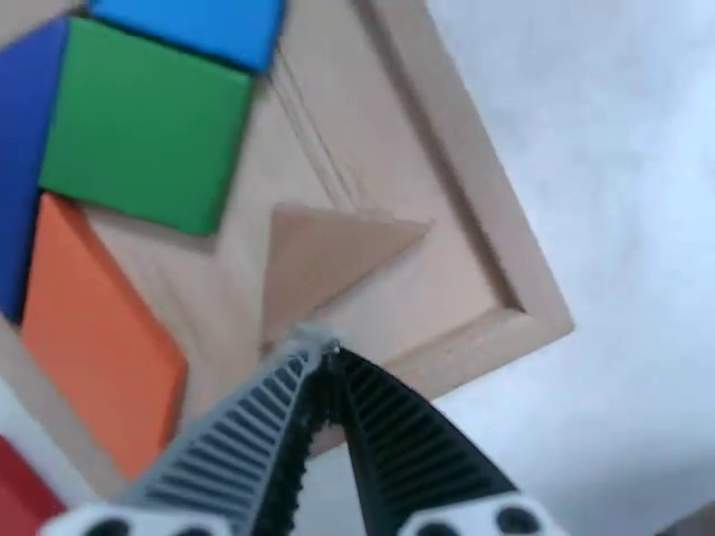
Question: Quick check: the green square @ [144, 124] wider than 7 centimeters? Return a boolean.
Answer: false

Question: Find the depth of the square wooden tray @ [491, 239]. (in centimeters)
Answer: 12.4

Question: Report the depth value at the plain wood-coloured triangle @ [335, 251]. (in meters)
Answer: 0.123

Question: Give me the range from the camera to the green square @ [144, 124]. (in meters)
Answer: 0.109

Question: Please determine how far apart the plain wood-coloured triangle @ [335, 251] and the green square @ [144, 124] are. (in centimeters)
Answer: 5.1

